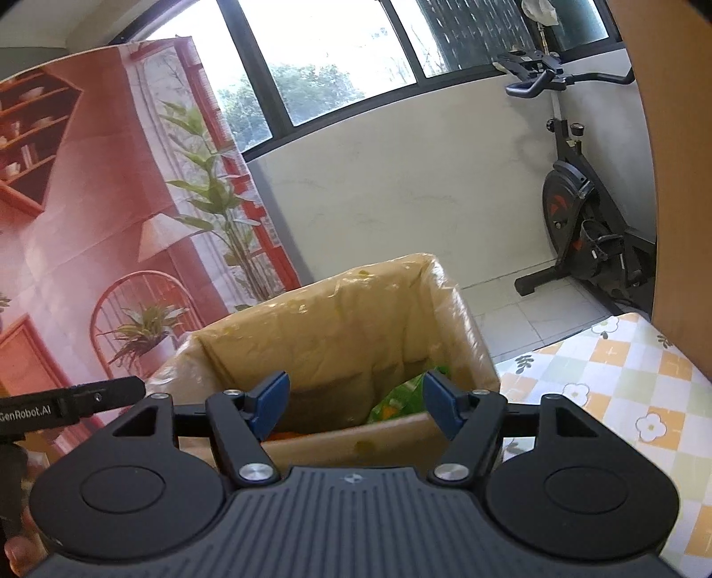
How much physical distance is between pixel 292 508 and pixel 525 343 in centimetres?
127.7

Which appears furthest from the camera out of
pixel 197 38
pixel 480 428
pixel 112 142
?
pixel 197 38

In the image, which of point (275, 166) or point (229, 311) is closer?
point (229, 311)

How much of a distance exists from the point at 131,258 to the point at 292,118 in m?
1.05

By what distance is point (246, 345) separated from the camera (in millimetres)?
369

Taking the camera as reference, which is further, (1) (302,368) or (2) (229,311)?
(2) (229,311)

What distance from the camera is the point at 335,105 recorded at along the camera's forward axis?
1441 millimetres

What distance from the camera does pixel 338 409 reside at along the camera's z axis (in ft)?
1.25

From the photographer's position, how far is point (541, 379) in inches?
14.97

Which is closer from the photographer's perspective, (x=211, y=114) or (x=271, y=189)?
(x=211, y=114)

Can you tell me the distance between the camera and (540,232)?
57.54 inches

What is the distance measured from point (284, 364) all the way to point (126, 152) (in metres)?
1.03

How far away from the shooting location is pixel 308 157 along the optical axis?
142.9cm

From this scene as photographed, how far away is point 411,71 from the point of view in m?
1.33

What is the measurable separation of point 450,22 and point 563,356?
65.46 inches

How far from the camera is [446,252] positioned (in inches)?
61.83

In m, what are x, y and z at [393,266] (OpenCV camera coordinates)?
(0.039, -0.028, 0.323)

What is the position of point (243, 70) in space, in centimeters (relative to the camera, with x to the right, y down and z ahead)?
(-57.2, -116.6, 136.3)

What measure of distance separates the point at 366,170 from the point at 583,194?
36.71 inches

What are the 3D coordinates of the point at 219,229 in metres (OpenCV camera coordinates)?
(-0.511, -0.251, 1.176)

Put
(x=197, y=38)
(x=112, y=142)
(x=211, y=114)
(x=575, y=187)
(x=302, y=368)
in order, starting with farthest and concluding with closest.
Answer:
1. (x=197, y=38)
2. (x=211, y=114)
3. (x=575, y=187)
4. (x=112, y=142)
5. (x=302, y=368)

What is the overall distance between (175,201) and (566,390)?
122.0 cm

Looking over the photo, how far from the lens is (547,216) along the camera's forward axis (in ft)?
4.28
